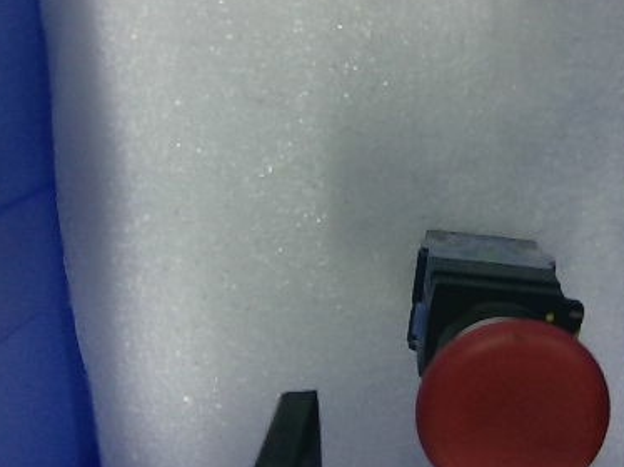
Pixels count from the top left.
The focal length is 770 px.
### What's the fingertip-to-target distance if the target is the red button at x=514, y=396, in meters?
0.019

